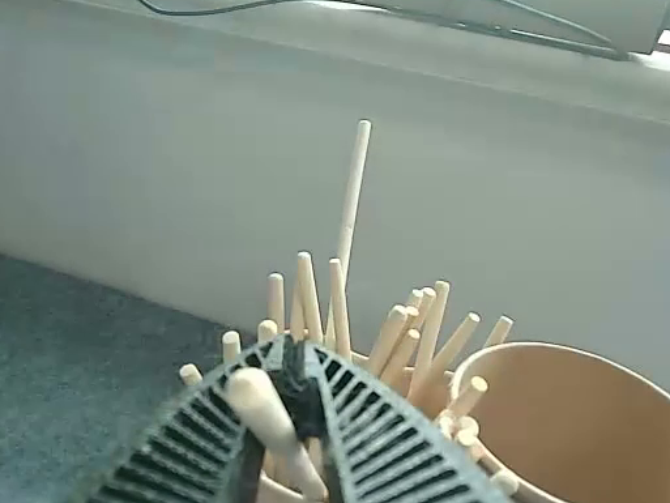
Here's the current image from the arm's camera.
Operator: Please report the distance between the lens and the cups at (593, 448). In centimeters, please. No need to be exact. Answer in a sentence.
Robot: Looking through the camera, the cups at (593, 448) is about 21 cm away.
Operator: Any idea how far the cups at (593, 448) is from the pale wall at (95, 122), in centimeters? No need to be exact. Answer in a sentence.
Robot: The cups at (593, 448) and the pale wall at (95, 122) are 43 cm apart.
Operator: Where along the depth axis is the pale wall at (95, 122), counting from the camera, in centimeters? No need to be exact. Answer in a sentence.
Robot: Along the camera's viewing axis, the pale wall at (95, 122) is 47 cm out.
